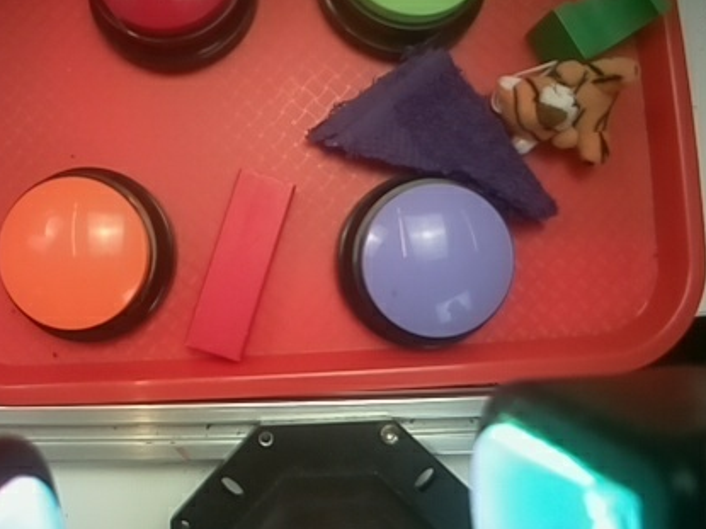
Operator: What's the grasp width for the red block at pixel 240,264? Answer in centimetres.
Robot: 2.8
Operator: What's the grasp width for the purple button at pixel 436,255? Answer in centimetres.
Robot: 8.1
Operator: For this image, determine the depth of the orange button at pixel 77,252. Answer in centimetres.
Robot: 25.8
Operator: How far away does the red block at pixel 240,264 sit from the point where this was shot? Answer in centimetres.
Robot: 28.0
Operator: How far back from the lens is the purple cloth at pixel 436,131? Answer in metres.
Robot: 0.280
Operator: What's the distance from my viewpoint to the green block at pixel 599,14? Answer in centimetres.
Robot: 27.3
